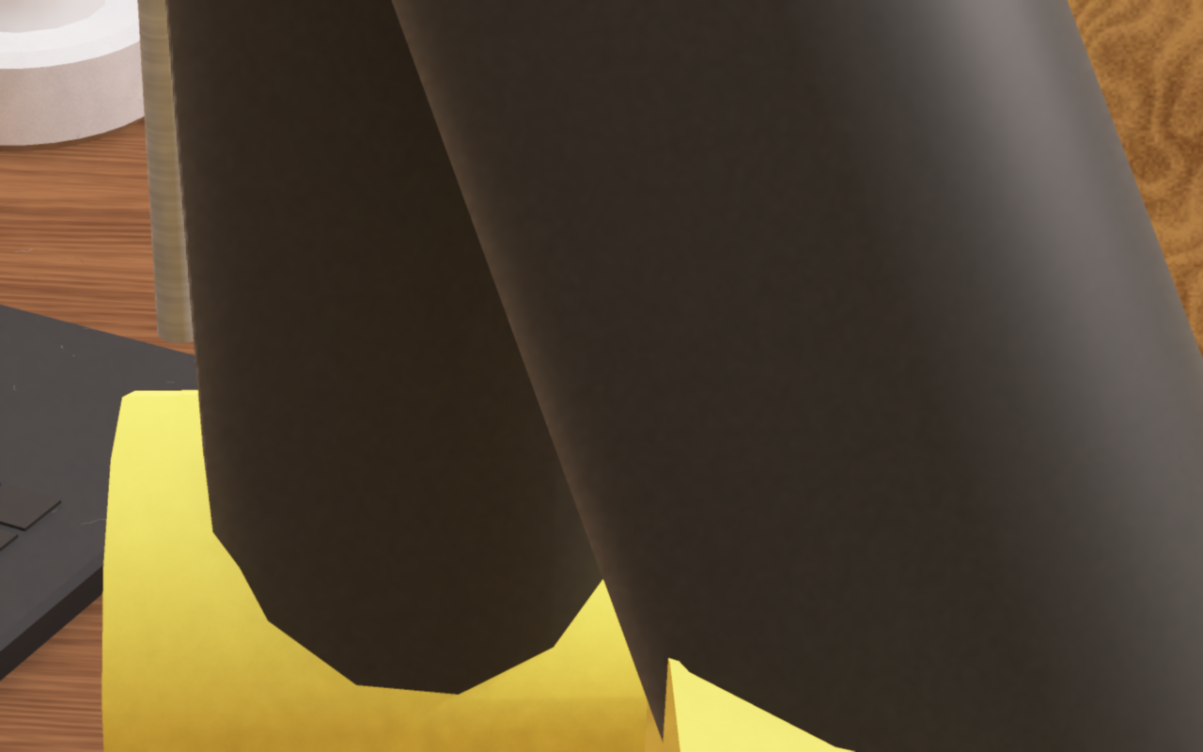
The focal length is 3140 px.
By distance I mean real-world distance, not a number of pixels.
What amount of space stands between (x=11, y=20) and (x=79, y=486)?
25.6 centimetres

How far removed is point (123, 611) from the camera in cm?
53.0

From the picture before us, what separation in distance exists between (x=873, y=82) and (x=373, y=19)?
0.11 m

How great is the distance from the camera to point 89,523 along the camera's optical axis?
2.640ft

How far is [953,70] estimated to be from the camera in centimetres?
35.1

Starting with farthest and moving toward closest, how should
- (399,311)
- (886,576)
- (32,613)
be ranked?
(32,613) > (399,311) > (886,576)

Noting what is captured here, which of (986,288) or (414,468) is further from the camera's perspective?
(414,468)

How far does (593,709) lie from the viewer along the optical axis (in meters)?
0.53

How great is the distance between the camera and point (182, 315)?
2.363ft

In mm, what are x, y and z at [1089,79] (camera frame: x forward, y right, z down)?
(370, 57, -35)

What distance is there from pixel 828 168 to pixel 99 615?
18.73 inches

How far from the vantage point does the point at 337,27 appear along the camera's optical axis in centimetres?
43.8

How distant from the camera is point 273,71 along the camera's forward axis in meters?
0.45

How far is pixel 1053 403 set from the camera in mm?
347

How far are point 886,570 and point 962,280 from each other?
0.108ft

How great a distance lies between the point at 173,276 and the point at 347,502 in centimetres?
22.6

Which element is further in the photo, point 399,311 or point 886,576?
point 399,311

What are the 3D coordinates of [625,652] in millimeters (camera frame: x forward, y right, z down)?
(533, 4, 47)

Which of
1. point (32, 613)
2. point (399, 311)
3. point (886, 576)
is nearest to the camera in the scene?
point (886, 576)

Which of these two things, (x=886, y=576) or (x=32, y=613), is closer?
(x=886, y=576)

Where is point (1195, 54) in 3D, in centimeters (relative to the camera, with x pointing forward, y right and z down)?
(57.9, 10.9, -5.9)

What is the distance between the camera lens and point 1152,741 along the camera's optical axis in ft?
1.13

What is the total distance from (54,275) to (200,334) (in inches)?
18.08
